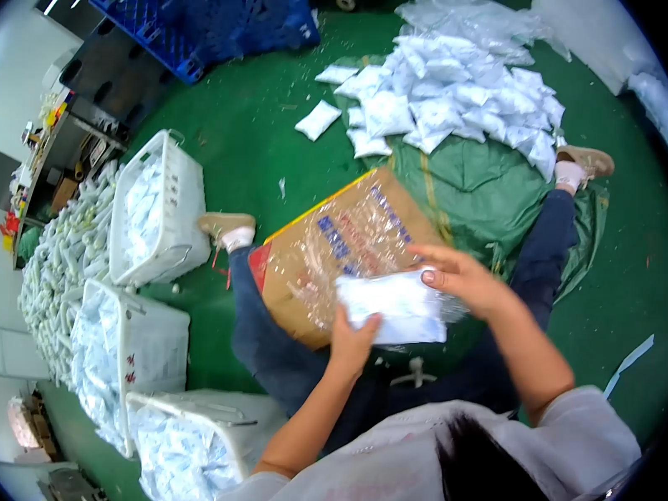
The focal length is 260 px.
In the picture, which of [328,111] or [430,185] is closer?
[430,185]

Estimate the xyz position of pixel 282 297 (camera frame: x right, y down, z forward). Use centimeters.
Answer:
(-12.2, 11.3, 59.6)

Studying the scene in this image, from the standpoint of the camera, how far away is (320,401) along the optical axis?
34.2 centimetres

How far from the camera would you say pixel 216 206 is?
3.341 feet

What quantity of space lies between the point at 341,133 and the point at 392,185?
1.392 feet

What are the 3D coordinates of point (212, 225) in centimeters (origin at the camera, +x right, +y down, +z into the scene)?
(-45.3, -9.3, 87.9)

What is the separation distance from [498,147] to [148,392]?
149.6cm

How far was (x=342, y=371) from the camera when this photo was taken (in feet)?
1.175

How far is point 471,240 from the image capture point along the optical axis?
0.653m

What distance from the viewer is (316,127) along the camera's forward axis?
0.898 meters

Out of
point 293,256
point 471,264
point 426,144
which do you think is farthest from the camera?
point 426,144

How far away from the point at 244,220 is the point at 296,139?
397 millimetres

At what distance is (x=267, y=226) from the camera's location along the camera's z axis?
0.903m

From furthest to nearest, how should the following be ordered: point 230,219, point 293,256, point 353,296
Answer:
point 230,219 → point 293,256 → point 353,296

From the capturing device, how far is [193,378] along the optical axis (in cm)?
85.2

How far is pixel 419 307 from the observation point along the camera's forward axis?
34.6 cm

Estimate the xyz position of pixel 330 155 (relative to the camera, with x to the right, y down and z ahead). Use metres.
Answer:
(-0.010, -0.345, 0.889)

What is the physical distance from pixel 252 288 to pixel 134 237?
2.052 ft

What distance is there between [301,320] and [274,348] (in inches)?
3.79

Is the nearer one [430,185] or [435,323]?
[435,323]

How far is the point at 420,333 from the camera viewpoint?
34.6 cm

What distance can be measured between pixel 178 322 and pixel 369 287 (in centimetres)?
85.1

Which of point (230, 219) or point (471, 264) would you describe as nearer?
point (471, 264)
